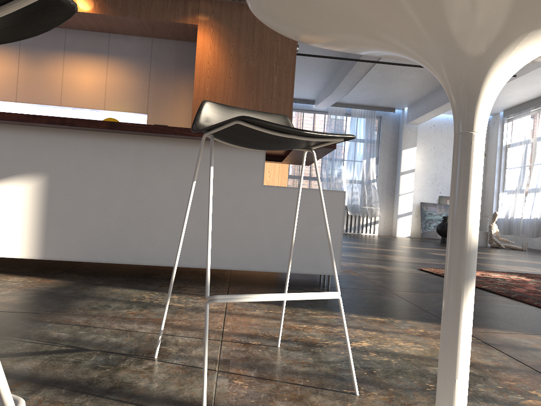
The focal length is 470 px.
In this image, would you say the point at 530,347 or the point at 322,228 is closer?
the point at 530,347

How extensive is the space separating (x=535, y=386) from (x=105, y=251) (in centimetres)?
239

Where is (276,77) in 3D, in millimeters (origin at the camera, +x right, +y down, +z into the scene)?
(-158, -1471, 5090)

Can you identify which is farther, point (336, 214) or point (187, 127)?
point (187, 127)

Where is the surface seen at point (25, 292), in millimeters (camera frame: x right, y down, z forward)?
(-1344, 400, 2375)

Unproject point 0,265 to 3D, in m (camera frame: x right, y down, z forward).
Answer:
(-1.99, 0.36, 3.22)

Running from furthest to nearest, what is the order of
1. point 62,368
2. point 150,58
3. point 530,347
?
point 150,58, point 530,347, point 62,368

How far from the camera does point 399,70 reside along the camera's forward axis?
10.8 metres

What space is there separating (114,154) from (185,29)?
284 cm

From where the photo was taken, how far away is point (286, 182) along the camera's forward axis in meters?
5.11

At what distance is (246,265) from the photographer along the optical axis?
298 cm

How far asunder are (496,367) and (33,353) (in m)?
1.54

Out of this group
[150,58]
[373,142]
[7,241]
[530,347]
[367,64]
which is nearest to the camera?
[530,347]

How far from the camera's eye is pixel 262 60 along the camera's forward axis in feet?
16.6

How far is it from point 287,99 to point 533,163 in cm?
1015

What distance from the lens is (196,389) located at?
126cm

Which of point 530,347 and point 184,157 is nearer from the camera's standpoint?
point 530,347

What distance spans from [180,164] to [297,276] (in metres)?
1.34

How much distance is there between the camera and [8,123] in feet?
9.15

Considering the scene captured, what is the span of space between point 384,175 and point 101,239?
41.7 ft

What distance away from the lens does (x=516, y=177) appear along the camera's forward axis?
1300 centimetres

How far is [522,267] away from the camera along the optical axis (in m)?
6.08

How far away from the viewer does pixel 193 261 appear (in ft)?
9.65
